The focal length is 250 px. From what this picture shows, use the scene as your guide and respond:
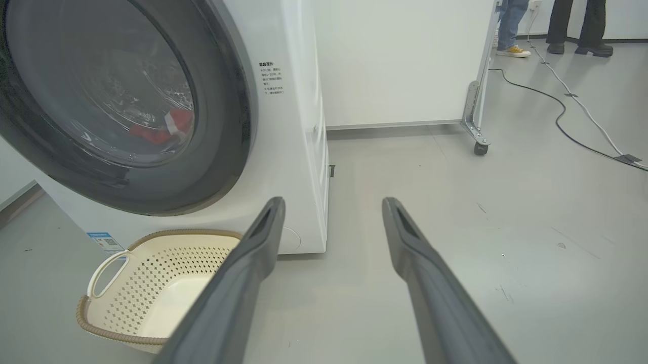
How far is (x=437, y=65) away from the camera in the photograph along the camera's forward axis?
32.32 inches

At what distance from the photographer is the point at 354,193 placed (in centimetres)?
76.6

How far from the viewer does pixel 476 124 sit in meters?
0.957

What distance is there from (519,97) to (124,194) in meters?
1.596

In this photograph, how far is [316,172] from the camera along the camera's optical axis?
47.2 centimetres

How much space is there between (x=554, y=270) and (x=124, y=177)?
86.0 centimetres

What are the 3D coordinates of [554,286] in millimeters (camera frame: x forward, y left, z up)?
(483, -469, -216)

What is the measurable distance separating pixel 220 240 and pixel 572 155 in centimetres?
112.0

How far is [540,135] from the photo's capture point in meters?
0.931

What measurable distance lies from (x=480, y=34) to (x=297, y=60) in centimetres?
72.7

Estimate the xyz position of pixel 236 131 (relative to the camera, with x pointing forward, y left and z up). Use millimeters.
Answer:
(335, 116, 66)

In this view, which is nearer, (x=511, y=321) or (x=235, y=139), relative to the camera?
(x=235, y=139)

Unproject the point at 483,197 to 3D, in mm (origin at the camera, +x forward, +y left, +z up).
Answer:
(704, -461, -49)

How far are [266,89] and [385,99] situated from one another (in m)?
0.674

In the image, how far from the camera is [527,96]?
120.7 centimetres

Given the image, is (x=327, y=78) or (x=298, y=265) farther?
(x=327, y=78)

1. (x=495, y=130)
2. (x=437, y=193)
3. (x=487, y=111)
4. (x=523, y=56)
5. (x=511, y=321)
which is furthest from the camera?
(x=523, y=56)

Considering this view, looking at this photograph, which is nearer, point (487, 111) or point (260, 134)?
point (260, 134)

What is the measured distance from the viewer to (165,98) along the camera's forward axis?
1.429ft

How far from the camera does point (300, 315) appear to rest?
48.5cm

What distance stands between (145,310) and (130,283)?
0.068m

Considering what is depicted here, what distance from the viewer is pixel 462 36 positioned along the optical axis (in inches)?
29.72

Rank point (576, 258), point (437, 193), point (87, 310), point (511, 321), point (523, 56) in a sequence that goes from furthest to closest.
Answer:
point (523, 56) > point (437, 193) > point (576, 258) > point (511, 321) > point (87, 310)
